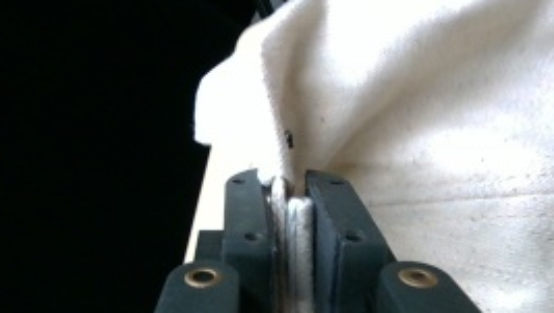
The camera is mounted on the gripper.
**Am I right that the spot at pixel [44, 297] is closer to the camera than the spot at pixel [463, 73], or not?**
no

**Tell me if the spot at pixel [442, 237] is nearer to the camera than 92 mm.**
no

**I want to know how far the spot at pixel [162, 133] is from the camera. I need it in millimeters.**
Roughly 1362 mm from the viewpoint.

**What is the depth value of the spot at pixel [478, 92], in millimeters?**
Roughly 155 mm.

**Which is nearer to the camera, would you say: the spot at pixel [23, 83] or the spot at pixel [494, 179]?**
It's the spot at pixel [494, 179].

